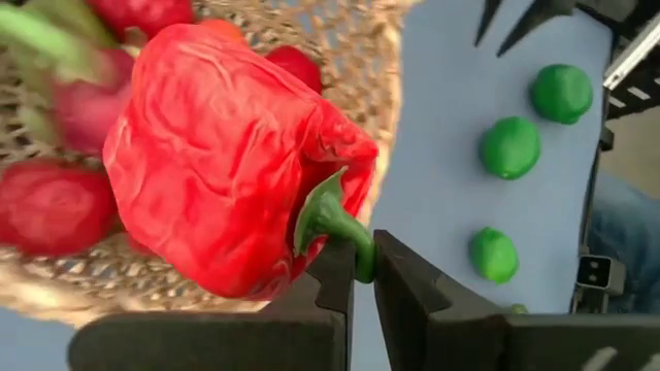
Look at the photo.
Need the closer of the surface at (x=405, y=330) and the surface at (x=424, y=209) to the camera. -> The surface at (x=405, y=330) sits closer.
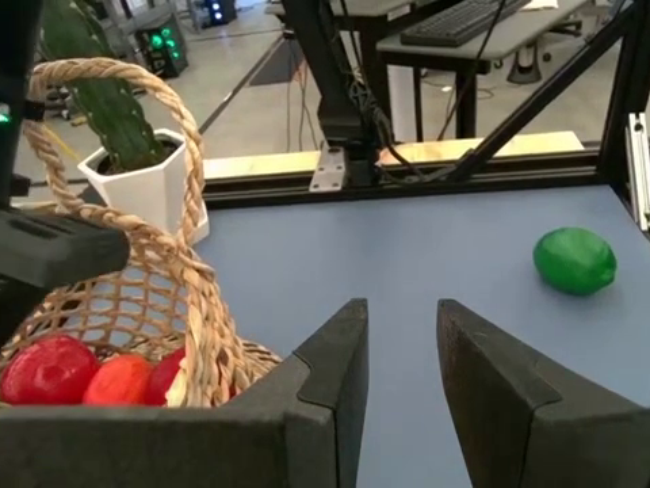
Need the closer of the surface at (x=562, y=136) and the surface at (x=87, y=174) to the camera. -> The surface at (x=87, y=174) sits closer.
